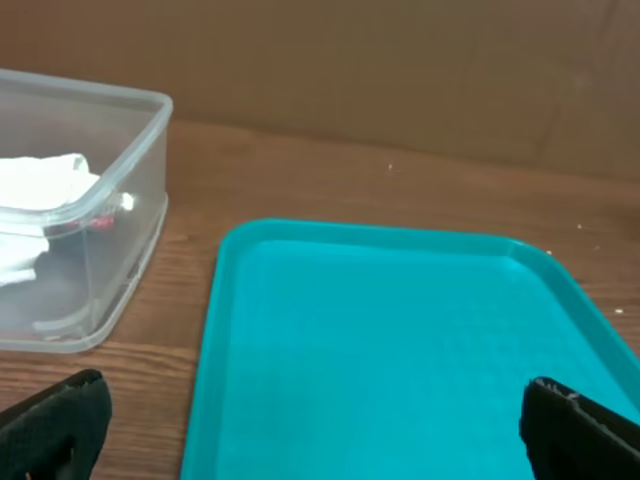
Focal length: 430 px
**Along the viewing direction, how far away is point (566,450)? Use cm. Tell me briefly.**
Maybe 8.0 centimeters.

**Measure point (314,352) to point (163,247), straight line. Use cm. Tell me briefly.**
Roughly 16.0 centimeters.

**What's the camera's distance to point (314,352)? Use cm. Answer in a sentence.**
The camera is 29.0 centimeters from point (314,352).

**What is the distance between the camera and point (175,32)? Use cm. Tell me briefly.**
Roughly 47.9 centimeters.

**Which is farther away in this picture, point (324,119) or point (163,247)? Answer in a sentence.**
Point (324,119) is farther.

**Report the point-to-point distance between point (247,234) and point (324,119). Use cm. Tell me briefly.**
Straight line: 24.6 centimeters.

